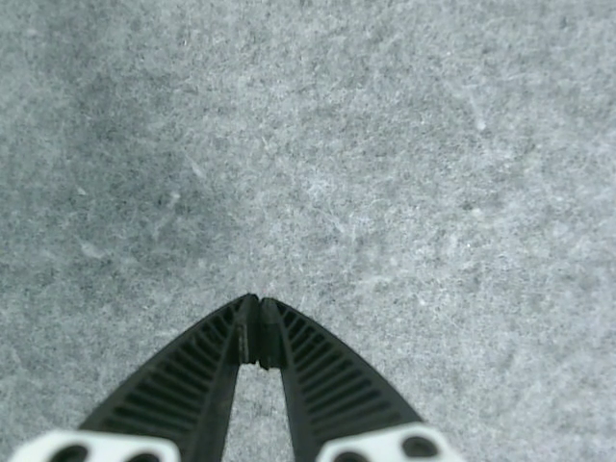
What depth would a depth sensor at the camera report for the spot at pixel x=451, y=131 (cm)? Just the number.
16.5
What depth would a depth sensor at the camera report for the spot at pixel x=304, y=163 (cm)? Just the number.
17.1
What depth would a depth sensor at the camera report for the spot at pixel x=577, y=352 (cm)? Just the number.
16.5
What depth would a depth sensor at the camera report for the spot at pixel x=30, y=371 (cm)? Just the number.
19.1
What depth would a depth sensor at the camera report for the spot at pixel x=529, y=207 (cm)? Just the number.
16.4
